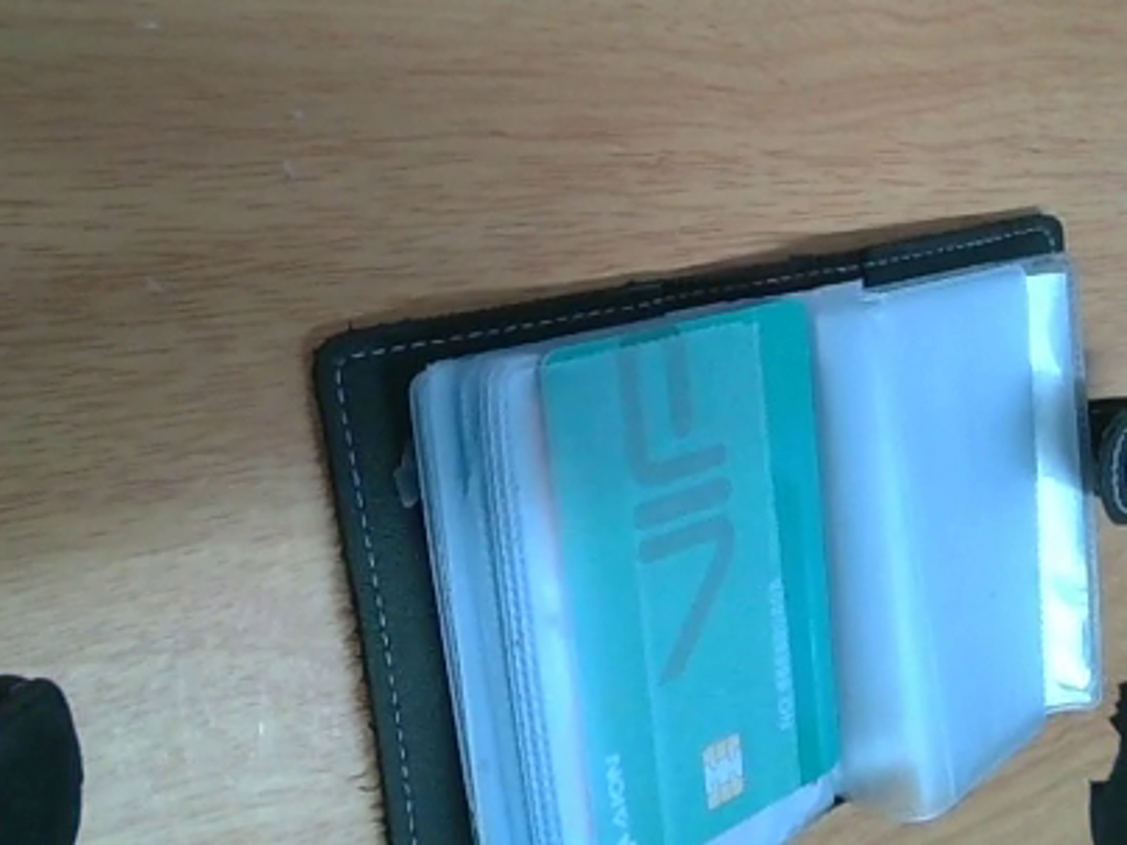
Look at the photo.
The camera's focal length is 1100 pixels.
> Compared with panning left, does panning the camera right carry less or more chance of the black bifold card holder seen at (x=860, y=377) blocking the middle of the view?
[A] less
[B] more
[B]
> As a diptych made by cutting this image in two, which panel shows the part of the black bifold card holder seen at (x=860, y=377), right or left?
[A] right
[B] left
[A]
